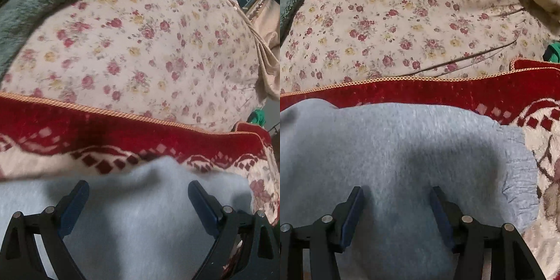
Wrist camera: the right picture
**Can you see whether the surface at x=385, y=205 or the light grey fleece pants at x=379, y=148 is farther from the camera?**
The light grey fleece pants at x=379, y=148.

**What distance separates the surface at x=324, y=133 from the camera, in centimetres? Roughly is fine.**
17 centimetres.

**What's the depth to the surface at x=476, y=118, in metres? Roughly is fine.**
0.16 metres.

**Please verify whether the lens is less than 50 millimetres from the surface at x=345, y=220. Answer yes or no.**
No.

